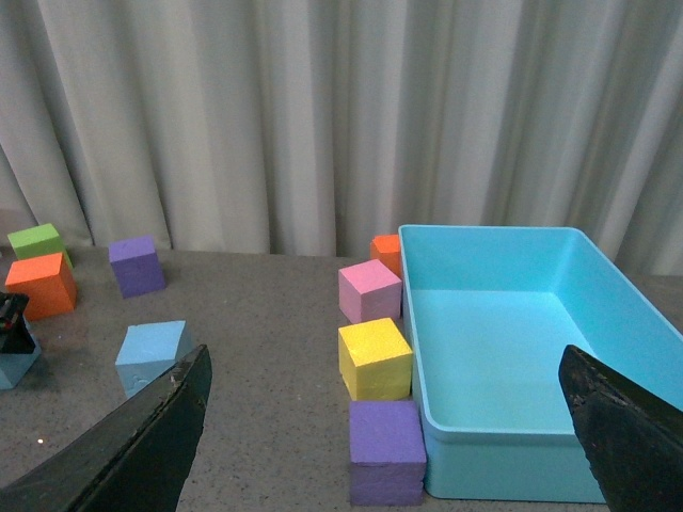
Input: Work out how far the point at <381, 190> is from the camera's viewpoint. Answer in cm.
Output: 67.6 cm
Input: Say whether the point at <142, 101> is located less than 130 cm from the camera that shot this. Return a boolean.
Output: true
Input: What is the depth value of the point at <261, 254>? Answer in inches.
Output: 27.9 in
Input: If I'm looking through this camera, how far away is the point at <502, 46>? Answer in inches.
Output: 21.7 in
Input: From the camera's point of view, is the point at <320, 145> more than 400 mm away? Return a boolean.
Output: true
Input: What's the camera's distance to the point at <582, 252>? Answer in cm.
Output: 54.6 cm
